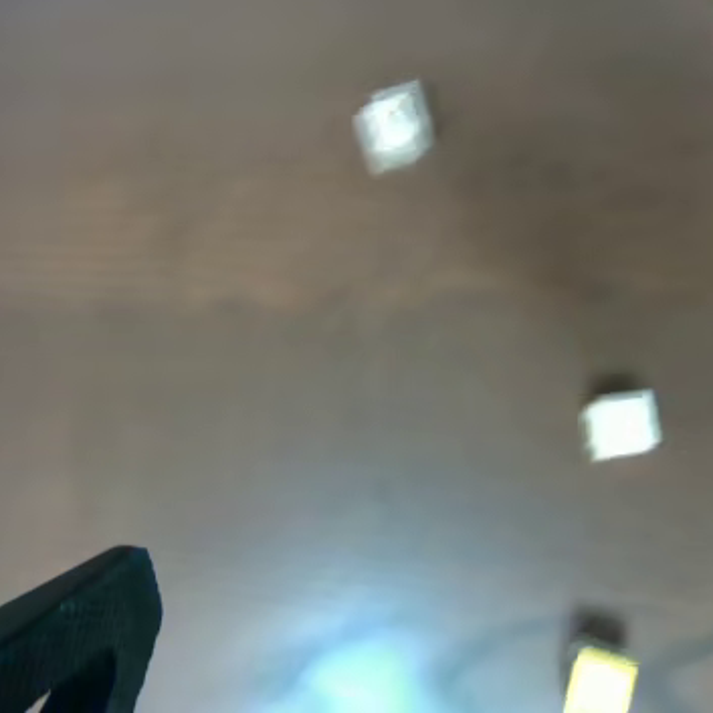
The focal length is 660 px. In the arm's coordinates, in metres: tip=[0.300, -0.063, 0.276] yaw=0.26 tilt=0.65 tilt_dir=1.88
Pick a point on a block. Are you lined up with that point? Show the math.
Block: at (621, 417)
Where the gripper would land if it went straight down: (466, 507)
Gap right in the picture ~ 0.082 m
Gap up in the picture ~ 0.049 m
Picture right, in the arm's axes = (cos(yaw), sin(yaw)) = (cos(0.26), sin(0.26)) = (0.966, 0.257)
Picture up, in the arm's axes = (-sin(yaw), cos(yaw)) = (-0.257, 0.966)
Move = gap right * picture right + gap up * picture up = 0.082 * (0.966, 0.257) + 0.049 * (-0.257, 0.966) = (0.067, 0.068) m
Goal = tip + move = (0.300, -0.063) + (0.067, 0.068) = (0.367, 0.005) m
Length of the move = sqrt(0.067**2 + 0.068**2) = 0.095 m
Lined up (within 0.02 m)? 0.095 >= 0.02, so no
